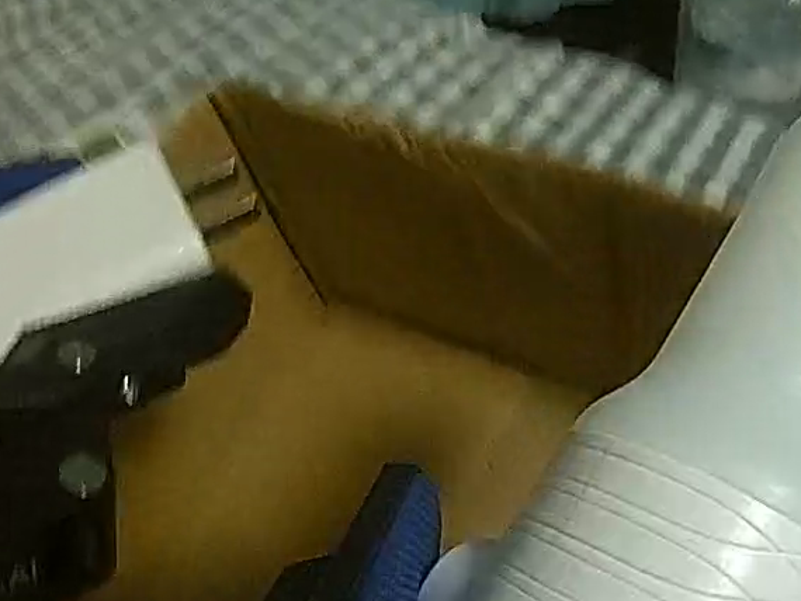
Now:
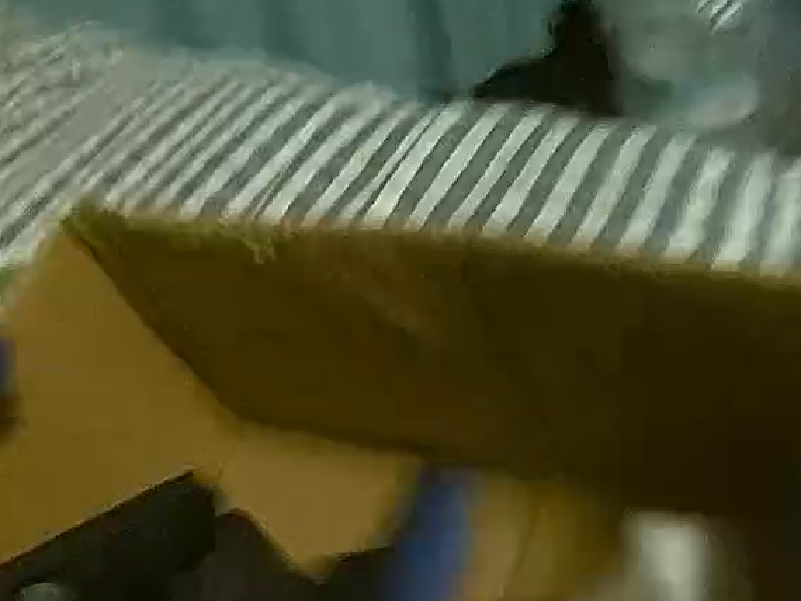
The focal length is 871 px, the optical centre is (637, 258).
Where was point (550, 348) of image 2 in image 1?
[647, 298]
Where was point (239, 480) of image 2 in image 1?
[320, 352]
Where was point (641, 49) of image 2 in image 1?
[707, 10]
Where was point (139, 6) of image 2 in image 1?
out of view
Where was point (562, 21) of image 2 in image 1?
out of view
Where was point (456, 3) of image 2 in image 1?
out of view
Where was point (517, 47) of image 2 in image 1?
out of view
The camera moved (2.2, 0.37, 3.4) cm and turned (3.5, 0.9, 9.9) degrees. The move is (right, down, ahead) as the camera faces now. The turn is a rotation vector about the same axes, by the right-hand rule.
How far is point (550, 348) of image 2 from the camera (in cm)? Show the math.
Match in image 1: (647, 298)
Lens distortion: small
Without the rotation = (647, 298) rotated by (-3.5, -0.9, -9.9) degrees = (645, 350)
Disparity in x = 645 - 550 = 95 px
Pixels from centre = 645 - 637 = 8 px
Depth = (focal length * move right - pixels from centre * move ahead) / disparity = (871 * 2.2 - 8 * 3.4) / 95 = (1916.2 - 27.2) / 95 = 1889 / 95 = 19.9 cm
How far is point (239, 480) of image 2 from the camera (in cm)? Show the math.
Match in image 1: (320, 352)
Lens distortion: too large to triangulate
Depth ~ 26.5 cm
